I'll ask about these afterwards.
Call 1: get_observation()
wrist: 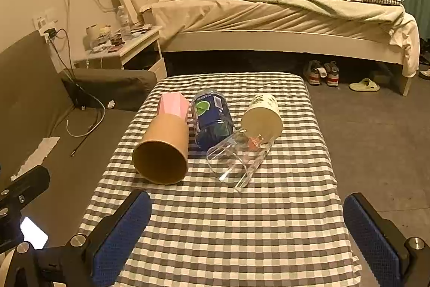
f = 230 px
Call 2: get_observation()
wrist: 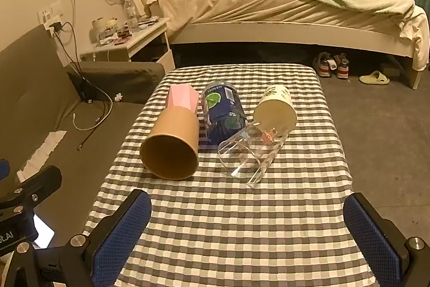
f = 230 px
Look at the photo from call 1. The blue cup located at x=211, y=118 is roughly 6.5 cm across.
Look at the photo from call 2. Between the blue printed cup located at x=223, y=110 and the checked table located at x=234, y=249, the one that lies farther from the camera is the blue printed cup.
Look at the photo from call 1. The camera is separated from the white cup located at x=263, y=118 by 38.4 cm.
